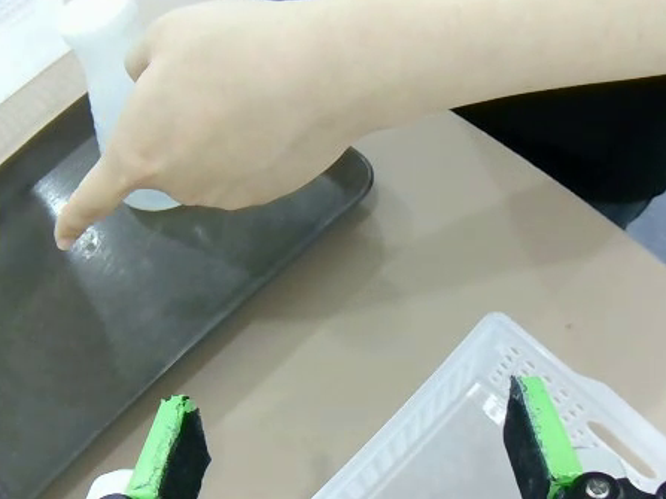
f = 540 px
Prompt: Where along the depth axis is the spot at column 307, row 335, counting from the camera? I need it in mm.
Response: Approximately 362 millimeters

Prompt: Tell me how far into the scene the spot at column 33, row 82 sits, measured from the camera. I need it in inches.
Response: Approximately 21.1 inches

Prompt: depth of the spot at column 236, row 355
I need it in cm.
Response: Approximately 36.0 centimeters

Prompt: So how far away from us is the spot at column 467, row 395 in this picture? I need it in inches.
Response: Approximately 12.9 inches

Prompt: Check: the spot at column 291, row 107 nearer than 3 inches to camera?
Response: No

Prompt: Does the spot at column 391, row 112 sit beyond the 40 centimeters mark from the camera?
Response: No

